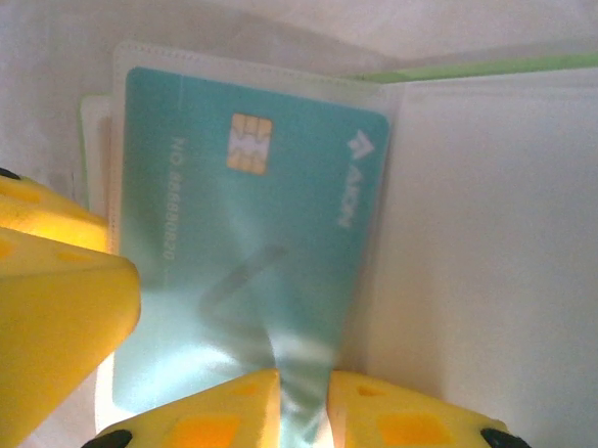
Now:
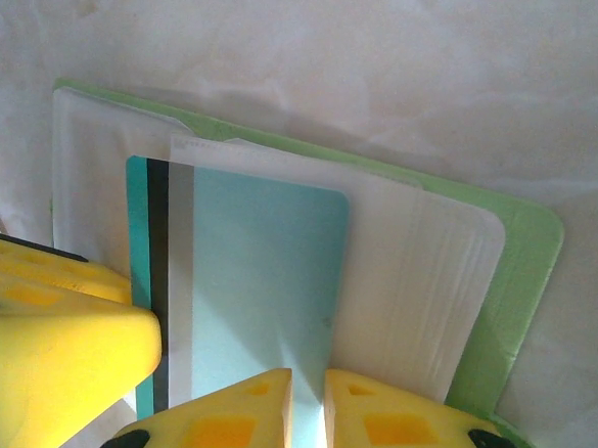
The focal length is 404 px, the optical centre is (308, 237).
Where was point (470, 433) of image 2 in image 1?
on the gripper
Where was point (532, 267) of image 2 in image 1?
out of view
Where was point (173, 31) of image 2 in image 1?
out of view
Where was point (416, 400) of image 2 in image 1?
on the gripper
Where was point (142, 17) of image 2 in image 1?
out of view
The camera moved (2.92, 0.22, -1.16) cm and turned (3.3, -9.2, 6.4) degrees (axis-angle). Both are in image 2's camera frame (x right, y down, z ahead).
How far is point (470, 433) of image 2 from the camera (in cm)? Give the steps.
Same point in image 1: it moves with the camera, so can't triangulate
Estimated depth ≈ 6.2 cm
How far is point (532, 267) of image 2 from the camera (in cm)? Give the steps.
Same point in image 1: out of view, so can't triangulate
Estimated depth ≈ 6.7 cm
